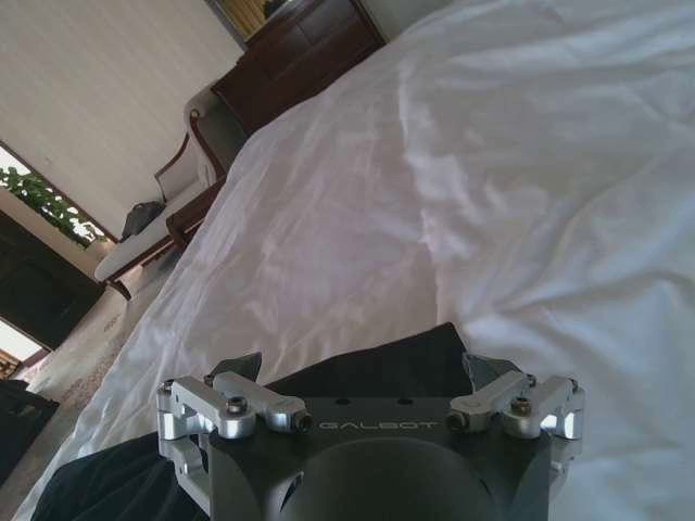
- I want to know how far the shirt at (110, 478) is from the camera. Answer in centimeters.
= 43.8
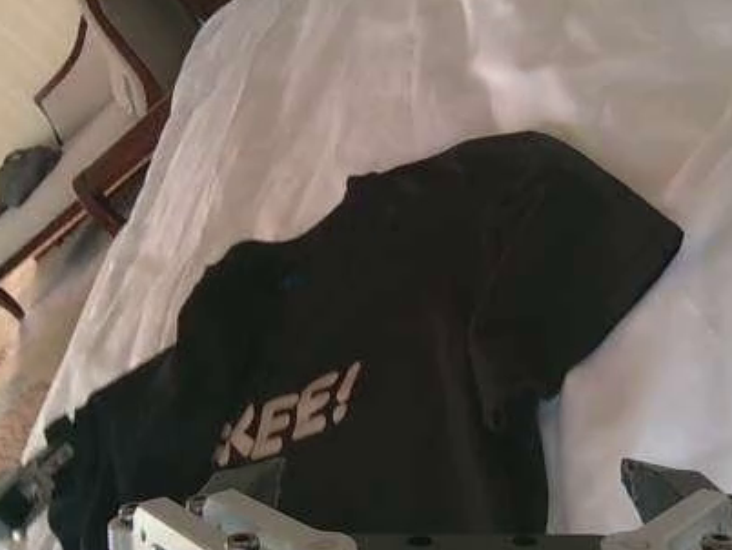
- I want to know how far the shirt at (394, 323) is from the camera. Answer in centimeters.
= 51.2
